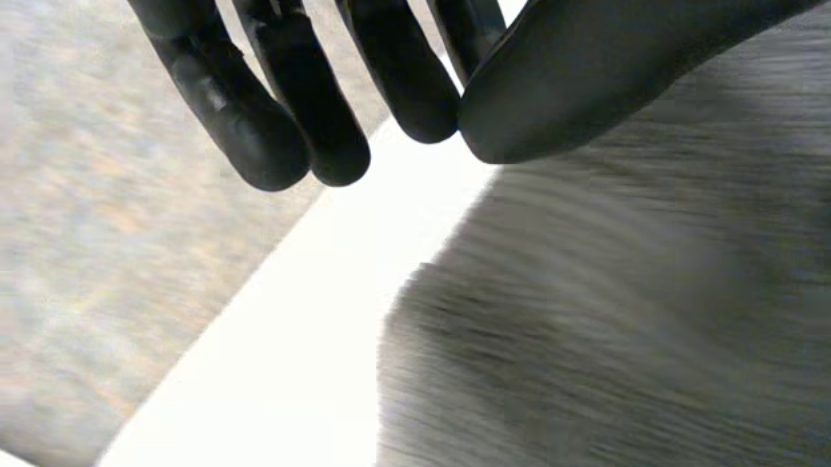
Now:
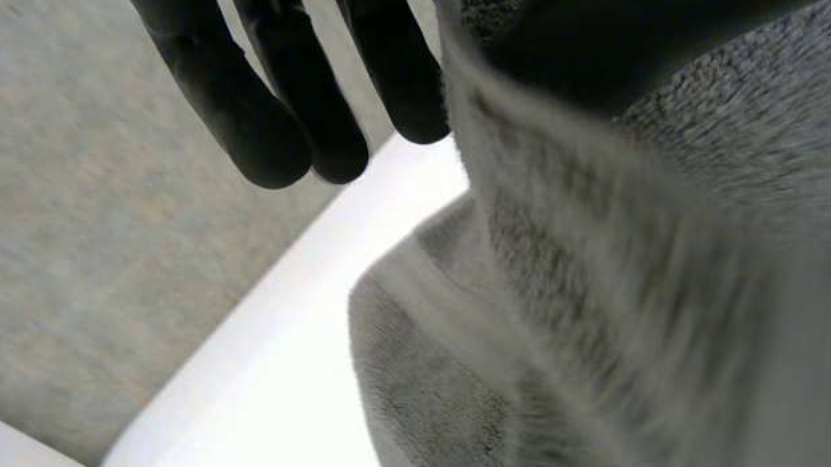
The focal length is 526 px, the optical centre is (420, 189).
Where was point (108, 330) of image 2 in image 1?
[88, 345]
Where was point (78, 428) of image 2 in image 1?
[64, 445]
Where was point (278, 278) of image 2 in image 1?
[259, 288]
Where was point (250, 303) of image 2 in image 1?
[232, 315]
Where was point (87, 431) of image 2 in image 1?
[72, 447]
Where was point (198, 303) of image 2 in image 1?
[180, 315]
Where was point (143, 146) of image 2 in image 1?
[108, 153]
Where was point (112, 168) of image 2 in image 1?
[78, 179]
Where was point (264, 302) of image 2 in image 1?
[243, 315]
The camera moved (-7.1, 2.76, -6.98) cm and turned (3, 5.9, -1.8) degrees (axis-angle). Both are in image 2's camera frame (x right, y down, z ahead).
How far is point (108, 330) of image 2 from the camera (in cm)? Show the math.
Match in image 1: (88, 345)
Lens distortion: small
Without the rotation = (88, 345) rotated by (-3, -5.9, 1.8) degrees = (-6, 376)
Parallax in x = -6 − 108 = -114 px
Pixels from centre = -6 − 420 = -426 px
Depth = (focal length × move right − pixels from centre × move ahead) ÷ parallax = (526 × (-7.1) − (-426) × (-6.98)) ÷ (-114) = (-3734.6 − 2973.48) ÷ (-114) = -6708.08 ÷ (-114) = 58.8 cm
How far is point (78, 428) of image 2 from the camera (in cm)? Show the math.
Match in image 1: (64, 445)
Lens distortion: small
Without the rotation = (64, 445) rotated by (-3, -5.9, 1.8) degrees = (-43, 490)
Parallax in x = -43 − 78 = -121 px
Pixels from centre = -43 − 420 = -463 px
Depth = (focal length × move right − pixels from centre × move ahead) ÷ parallax = (526 × (-7.1) − (-463) × (-6.98)) ÷ (-121) = (-3734.6 − 3231.74) ÷ (-121) = -6966.34 ÷ (-121) = 57.6 cm
